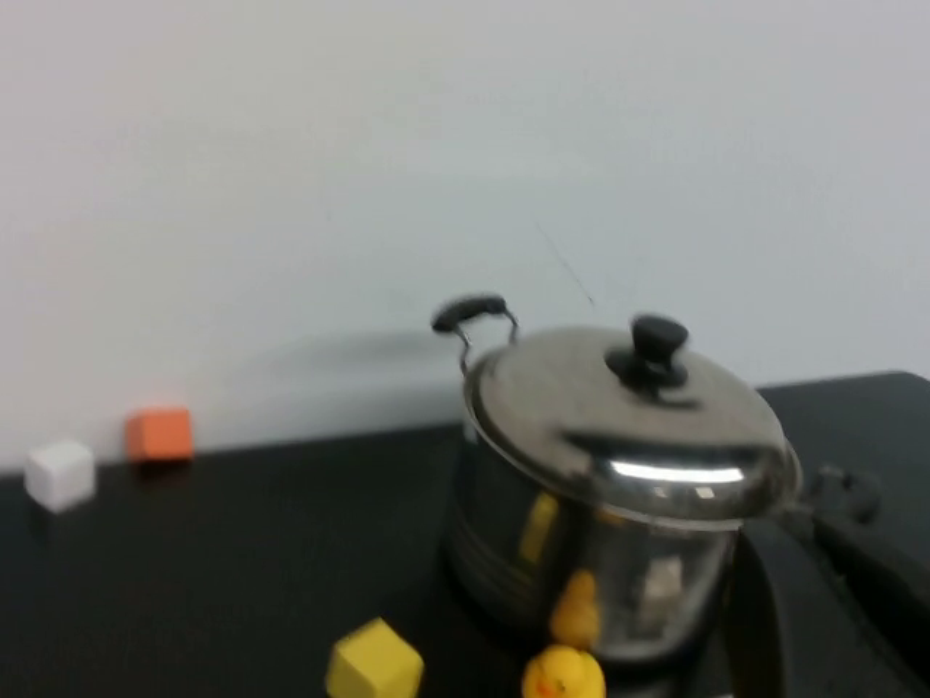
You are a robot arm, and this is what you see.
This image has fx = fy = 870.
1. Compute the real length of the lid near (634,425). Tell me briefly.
My estimate is 21 centimetres.
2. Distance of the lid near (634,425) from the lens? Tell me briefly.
51 centimetres.
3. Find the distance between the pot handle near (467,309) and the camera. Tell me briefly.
Roughly 69 centimetres.
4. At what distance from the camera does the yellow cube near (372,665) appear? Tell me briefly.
Close to 47 centimetres.
